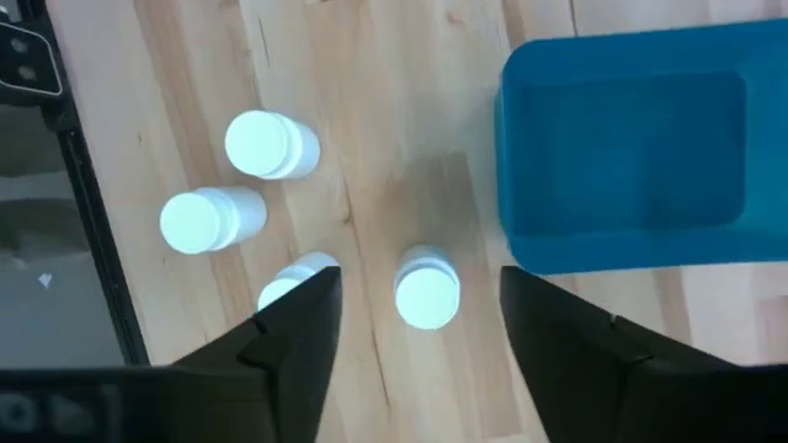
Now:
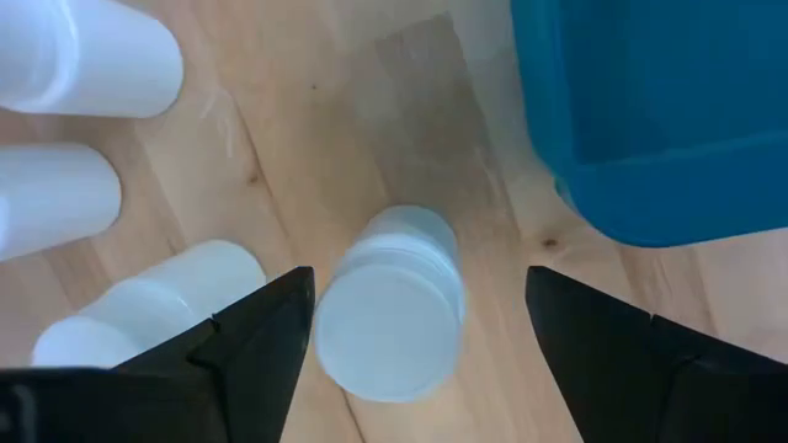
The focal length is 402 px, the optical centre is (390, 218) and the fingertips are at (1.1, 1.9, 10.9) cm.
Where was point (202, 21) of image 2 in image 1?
[335, 134]
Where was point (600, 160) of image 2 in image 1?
[532, 233]
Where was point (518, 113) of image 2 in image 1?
[494, 205]
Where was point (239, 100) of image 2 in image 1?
[346, 176]
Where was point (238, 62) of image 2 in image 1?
[349, 157]
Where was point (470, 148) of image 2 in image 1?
[468, 220]
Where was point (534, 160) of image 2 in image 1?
[500, 229]
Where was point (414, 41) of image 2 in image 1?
[445, 162]
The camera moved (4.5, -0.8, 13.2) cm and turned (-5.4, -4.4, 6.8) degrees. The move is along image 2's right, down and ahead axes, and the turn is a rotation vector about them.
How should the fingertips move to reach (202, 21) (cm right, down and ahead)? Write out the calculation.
In image 1: (335, 134)
Lens distortion: small
With the camera's turn undone = (335, 134) rotated by (5.4, 4.4, -6.8) degrees = (353, 100)
Disparity in x = 353 − 202 = 151 px
Pixels from centre = 353 − 390 = -37 px
Depth = (focal length × move right − pixels from centre × move ahead) / disparity = (402 × 4.5 − (-37) × 13.2) / 151 = (1809 − (-488.4)) / 151 = 2297.4 / 151 = 15.2 cm
Right of the camera ≈ -7.2 cm
Down from the camera ≈ -7.6 cm
Offset = (right, down, depth) − fingertips = (-7.2, -7.6, 15.2) − (1.1, 1.9, 10.9) = (-8.3, -9.5, 4.3) cm
Is that point where the fingertips would close? no
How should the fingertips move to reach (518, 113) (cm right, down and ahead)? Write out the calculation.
In image 1: (494, 205)
Lens distortion: small
With the camera's turn undone = (494, 205) rotated by (5.4, 4.4, -6.8) degrees = (524, 152)
Disparity in y = 152 − 113 = 39 px
Pixels from centre = 152 − 218 = -66 px
Depth = (focal length × move down − pixels from centre × move ahead) / disparity = (402 × (-0.8) − (-66) × 13.2) / 39 = (-321.6 − (-871.2)) / 39 = 549.6 / 39 = 14.1 cm
Right of the camera = (x − centre x) × depth / focal length = (518 − 390) × 14.1 / 402 = 4.5 cm
Down from the camera = (y − centre y) × depth / focal length = (113 − 218) × 14.1 / 402 = -3.7 cm
Offset = (right, down, depth) − fingertips = (4.5, -3.7, 14.1) − (1.1, 1.9, 10.9) = (3.4, -5.6, 3.2) cm
Is that point where the fingertips would close? no
